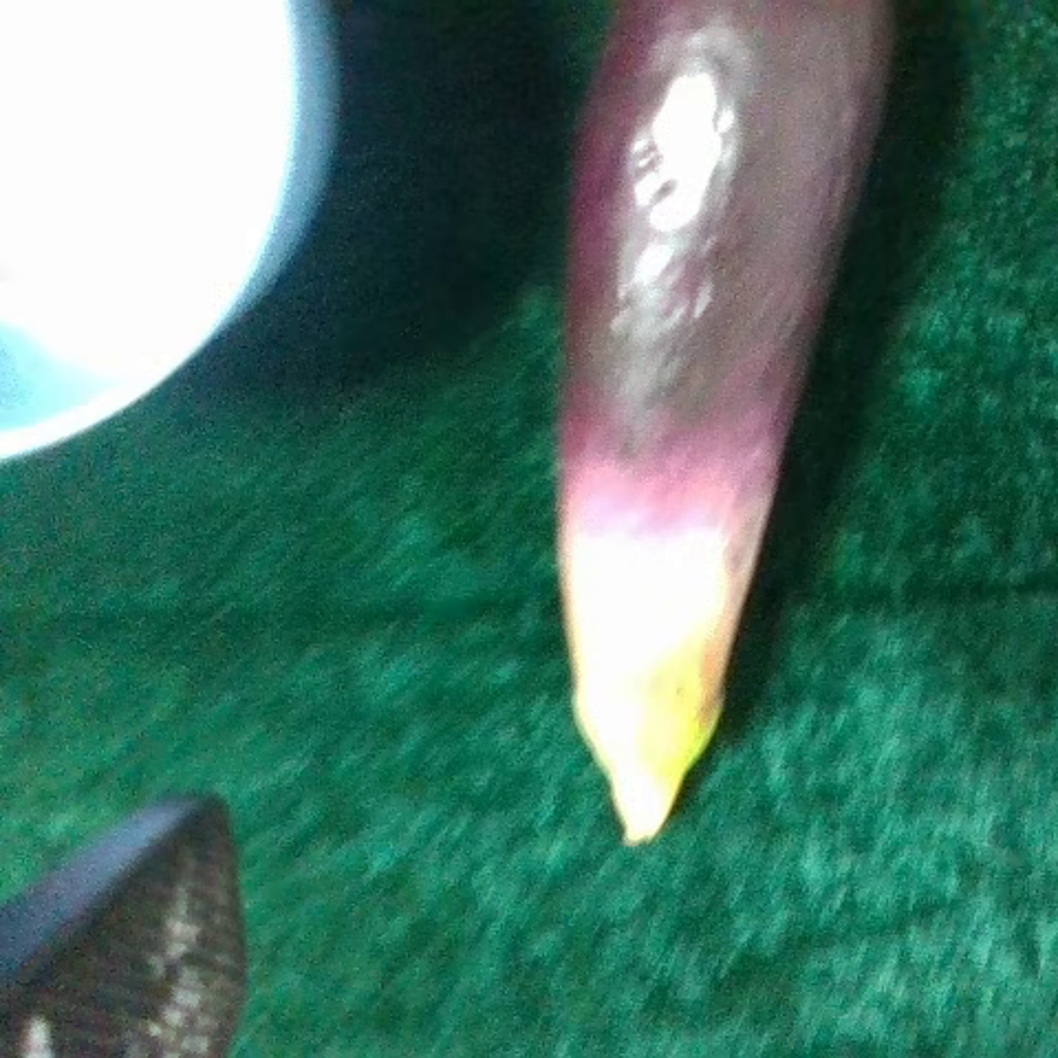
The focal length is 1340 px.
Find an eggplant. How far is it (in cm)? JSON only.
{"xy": [732, 111], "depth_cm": 19.9}
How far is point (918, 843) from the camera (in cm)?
28.6
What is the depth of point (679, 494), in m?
0.224
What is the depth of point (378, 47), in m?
0.231
